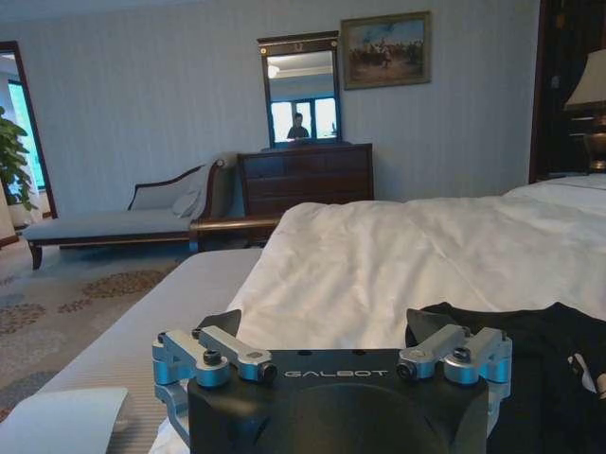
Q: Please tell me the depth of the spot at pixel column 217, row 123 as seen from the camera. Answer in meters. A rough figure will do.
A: That's 3.64 m.
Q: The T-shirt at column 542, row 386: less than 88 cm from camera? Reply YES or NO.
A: YES.
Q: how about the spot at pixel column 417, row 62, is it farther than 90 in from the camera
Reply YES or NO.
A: YES.
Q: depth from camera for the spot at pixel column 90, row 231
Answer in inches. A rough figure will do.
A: I'd estimate 127 in.
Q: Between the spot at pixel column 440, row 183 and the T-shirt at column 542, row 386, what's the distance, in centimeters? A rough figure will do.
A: Best guess: 353 cm.
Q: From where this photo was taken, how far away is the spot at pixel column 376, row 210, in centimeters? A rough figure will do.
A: I'd estimate 151 cm.
